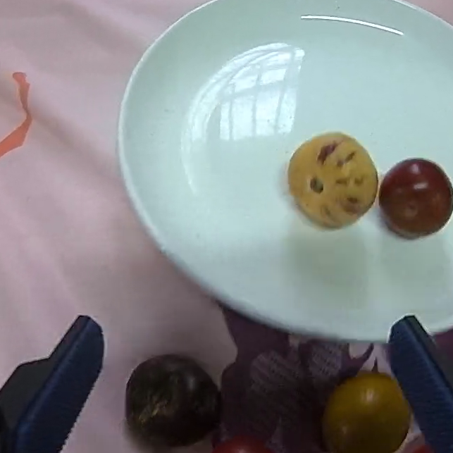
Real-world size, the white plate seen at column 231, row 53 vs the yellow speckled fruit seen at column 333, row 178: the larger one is the white plate.
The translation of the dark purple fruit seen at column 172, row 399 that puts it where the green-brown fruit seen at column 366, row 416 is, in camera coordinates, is 80 millimetres to the right, 4 millimetres down and 13 millimetres back.
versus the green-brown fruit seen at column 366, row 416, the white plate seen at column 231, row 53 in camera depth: farther
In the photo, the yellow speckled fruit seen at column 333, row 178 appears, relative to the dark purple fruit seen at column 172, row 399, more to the right.
